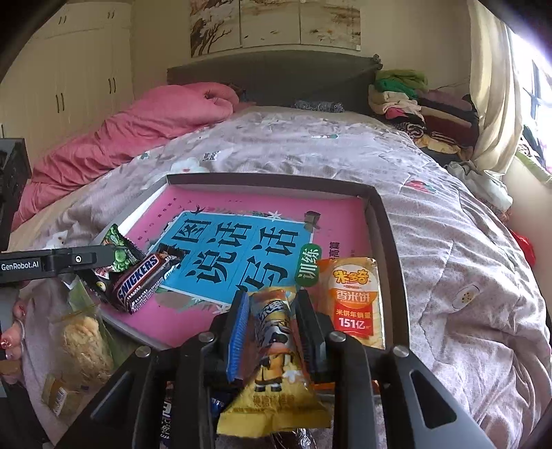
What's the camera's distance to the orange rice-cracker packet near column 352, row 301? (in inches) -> I'd estimate 4.8 inches.
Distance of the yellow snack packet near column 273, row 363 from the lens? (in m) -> Around 0.077 metres.
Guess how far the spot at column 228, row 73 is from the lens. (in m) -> 1.545 metres or so.
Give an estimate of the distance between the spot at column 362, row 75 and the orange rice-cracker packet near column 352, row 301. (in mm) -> I get 2048 millimetres.
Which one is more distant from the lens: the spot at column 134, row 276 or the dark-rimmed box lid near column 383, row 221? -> The dark-rimmed box lid near column 383, row 221 is more distant.
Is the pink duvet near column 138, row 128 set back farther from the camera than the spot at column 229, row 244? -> yes
